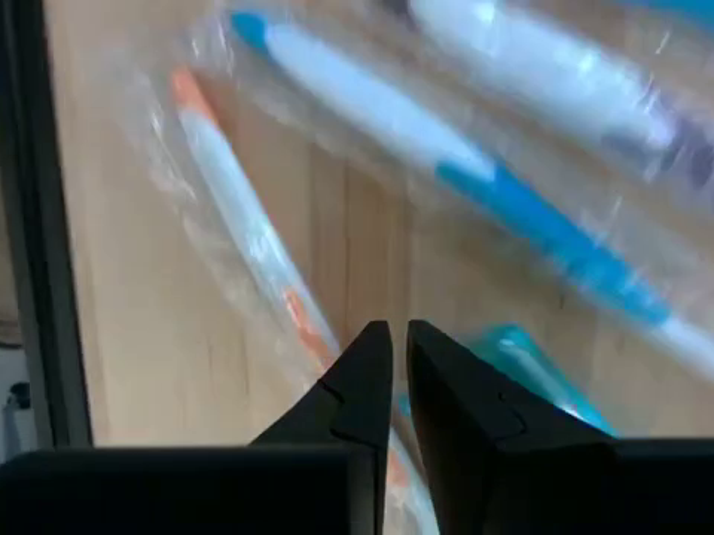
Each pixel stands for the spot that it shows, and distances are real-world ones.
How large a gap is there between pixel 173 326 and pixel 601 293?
0.362 feet

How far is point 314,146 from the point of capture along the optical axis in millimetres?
115

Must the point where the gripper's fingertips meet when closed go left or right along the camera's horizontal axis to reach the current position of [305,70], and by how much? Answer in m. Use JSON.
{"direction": "left", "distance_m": 0.023}

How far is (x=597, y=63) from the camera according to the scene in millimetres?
100

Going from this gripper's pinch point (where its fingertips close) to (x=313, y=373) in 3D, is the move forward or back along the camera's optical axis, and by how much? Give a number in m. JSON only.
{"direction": "forward", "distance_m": 0.020}

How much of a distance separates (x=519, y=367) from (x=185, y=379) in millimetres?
90

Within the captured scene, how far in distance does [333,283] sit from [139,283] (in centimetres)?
5.4

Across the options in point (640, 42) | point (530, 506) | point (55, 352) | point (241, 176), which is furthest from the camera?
point (55, 352)

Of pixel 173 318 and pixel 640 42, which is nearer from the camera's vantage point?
pixel 640 42

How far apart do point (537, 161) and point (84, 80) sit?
114 mm

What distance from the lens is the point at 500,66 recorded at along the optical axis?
104mm

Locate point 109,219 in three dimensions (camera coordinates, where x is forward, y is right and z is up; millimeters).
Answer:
(130, -66, 13)

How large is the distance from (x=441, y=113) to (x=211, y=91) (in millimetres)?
55

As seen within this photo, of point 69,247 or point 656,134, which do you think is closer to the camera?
point 656,134

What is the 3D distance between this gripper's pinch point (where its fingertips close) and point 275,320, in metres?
0.037

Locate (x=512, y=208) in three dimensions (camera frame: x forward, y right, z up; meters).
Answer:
(0.111, 0.036, 0.013)

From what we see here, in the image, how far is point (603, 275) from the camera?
0.114 metres

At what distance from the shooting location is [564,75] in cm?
10.1

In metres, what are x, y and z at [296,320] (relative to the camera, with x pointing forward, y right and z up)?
(0.126, -0.015, -0.014)

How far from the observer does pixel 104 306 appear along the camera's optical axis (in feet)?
0.448

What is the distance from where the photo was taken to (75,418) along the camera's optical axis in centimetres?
14.6

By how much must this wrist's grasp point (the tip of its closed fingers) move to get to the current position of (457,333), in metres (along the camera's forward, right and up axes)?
(0.012, 0.014, 0.001)

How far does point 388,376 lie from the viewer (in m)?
0.078

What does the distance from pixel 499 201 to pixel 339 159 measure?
0.038 meters

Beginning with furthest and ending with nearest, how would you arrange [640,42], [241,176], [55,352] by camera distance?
[55,352]
[241,176]
[640,42]

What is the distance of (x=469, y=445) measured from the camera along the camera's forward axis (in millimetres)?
68
